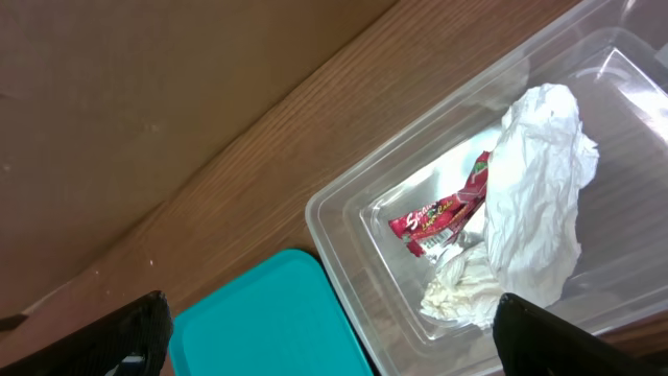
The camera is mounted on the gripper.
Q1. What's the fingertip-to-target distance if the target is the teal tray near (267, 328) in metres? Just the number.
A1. 0.396

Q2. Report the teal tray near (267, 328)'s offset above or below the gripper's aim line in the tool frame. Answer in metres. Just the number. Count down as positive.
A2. 0.287

